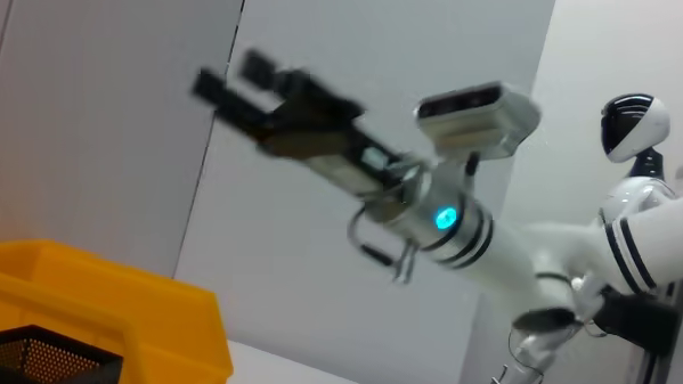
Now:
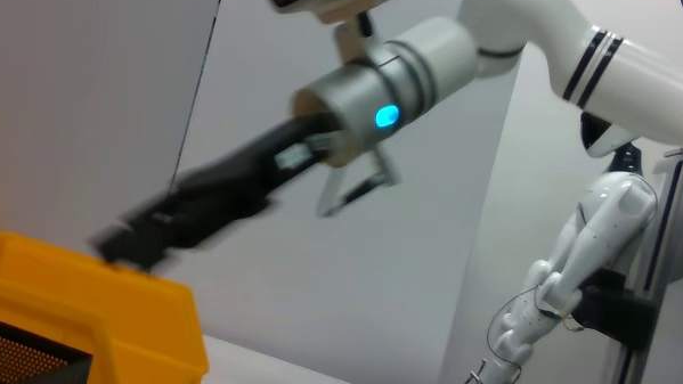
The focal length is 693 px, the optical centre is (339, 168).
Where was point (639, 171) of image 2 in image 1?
[660, 176]
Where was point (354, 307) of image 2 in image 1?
[374, 312]
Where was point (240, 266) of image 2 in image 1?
[261, 271]
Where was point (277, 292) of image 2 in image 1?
[298, 297]
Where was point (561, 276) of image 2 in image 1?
[583, 281]
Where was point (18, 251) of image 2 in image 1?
[50, 258]
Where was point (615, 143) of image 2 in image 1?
[636, 147]
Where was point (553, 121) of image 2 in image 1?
[573, 126]
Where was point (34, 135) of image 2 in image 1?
[64, 145]
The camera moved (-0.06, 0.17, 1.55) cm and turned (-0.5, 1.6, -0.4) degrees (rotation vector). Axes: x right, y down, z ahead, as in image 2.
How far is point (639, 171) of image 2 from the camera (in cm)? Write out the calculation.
Same point in image 1: (660, 176)
Lens distortion: small
With the camera's turn undone = (660, 176) rotated by (0.5, -1.6, 0.4) degrees = (637, 172)
Parallax in x = 637 - 639 = -2 px, too small to triangulate
Depth by eye ≈ 202.0 cm
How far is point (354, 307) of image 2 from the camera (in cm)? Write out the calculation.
Same point in image 1: (374, 312)
Lens distortion: small
With the camera's turn undone = (374, 312) rotated by (0.5, -1.6, 0.4) degrees = (354, 306)
Parallax in y = 306 - 307 = -1 px, too small to triangulate
Depth by eye ≈ 88.7 cm
